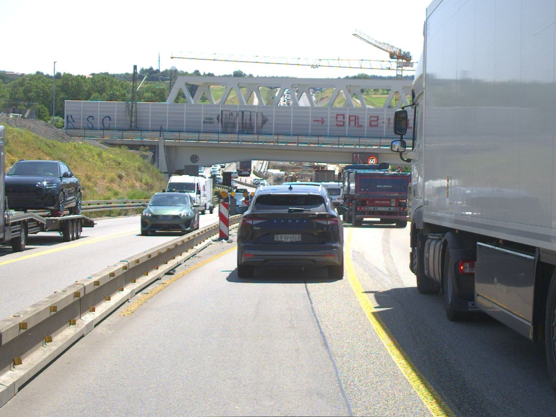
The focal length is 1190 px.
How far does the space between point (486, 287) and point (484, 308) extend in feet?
0.72

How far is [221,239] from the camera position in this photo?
1349 inches

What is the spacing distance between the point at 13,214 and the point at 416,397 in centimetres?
1890

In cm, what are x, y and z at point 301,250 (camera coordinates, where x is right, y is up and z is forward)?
(38, -66, 1906)

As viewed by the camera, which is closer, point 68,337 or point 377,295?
point 68,337

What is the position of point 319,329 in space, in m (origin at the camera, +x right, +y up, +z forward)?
(0.46, -1.32, 13.03)

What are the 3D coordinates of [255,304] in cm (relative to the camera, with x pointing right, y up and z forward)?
(-30, -127, 1575)

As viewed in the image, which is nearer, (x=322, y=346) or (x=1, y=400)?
(x=1, y=400)

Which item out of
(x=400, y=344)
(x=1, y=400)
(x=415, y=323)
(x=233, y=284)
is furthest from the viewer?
(x=233, y=284)

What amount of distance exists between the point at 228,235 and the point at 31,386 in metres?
25.5

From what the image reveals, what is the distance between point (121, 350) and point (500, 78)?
4.30m

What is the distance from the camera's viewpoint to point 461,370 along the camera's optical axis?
1017 cm

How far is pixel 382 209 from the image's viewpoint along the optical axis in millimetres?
52913

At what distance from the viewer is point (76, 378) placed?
9519 millimetres

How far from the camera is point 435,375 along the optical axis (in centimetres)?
992

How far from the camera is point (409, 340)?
40.3ft

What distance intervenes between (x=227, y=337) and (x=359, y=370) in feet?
8.69

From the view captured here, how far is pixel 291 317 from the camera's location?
1426 cm

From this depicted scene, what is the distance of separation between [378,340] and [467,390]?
9.81 feet

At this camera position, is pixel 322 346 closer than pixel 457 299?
Yes

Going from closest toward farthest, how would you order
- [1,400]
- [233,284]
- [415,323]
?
[1,400]
[415,323]
[233,284]

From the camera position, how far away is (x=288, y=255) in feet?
62.3

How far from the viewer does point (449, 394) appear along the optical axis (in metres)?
9.05
